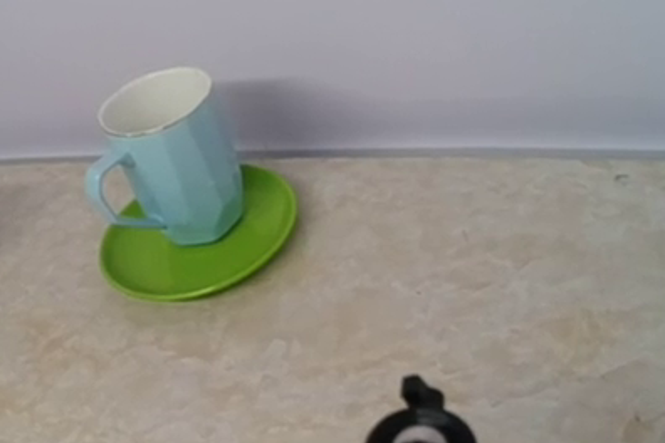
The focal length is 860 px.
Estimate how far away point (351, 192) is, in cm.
62.9
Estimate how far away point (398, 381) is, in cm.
48.7
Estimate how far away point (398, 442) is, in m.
0.197
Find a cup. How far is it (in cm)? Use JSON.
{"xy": [167, 133], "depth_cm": 54.4}
